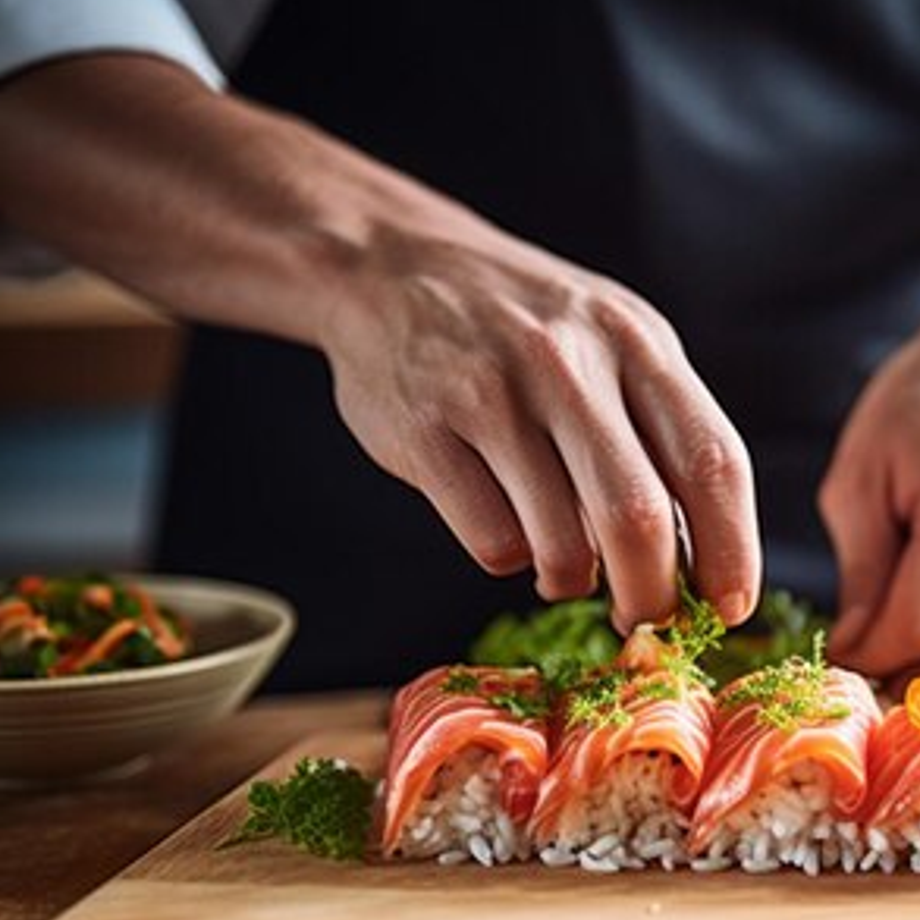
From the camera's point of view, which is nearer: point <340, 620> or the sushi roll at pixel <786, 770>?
That would be the sushi roll at pixel <786, 770>.
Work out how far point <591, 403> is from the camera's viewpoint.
Roughly 83.3 cm from the viewpoint.
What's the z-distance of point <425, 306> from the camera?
It's about 86.8 cm away.
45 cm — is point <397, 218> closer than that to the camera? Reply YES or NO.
NO
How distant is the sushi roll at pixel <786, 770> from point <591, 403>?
I get 11.2 cm.
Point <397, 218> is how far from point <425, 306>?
Roughly 5.4 cm.
